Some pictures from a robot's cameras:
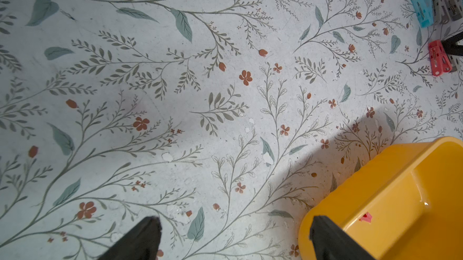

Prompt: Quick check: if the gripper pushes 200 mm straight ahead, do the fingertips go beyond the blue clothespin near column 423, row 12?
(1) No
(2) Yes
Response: 1

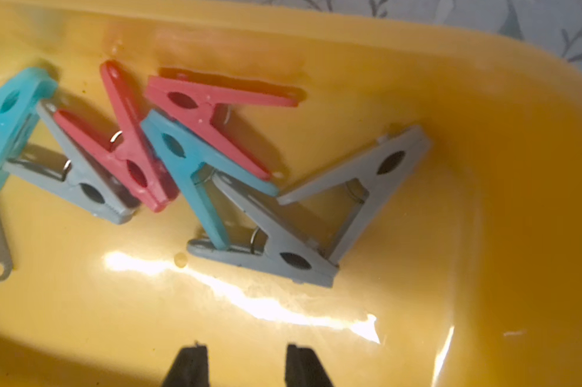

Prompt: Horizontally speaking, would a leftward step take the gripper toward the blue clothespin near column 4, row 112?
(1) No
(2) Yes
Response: 2

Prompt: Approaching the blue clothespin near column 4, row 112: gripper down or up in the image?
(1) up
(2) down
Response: 1

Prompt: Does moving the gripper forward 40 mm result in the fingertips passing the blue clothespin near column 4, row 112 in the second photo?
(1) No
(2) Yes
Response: 1

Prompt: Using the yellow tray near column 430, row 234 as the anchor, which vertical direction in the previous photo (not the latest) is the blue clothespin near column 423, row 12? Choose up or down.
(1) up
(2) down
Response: 1

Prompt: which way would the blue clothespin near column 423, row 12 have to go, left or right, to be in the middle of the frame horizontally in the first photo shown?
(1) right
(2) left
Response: 2

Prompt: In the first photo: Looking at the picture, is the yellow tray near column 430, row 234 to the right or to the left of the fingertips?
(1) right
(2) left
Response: 1

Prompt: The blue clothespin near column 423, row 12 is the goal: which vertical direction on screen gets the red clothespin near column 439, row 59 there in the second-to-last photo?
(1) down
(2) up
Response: 2

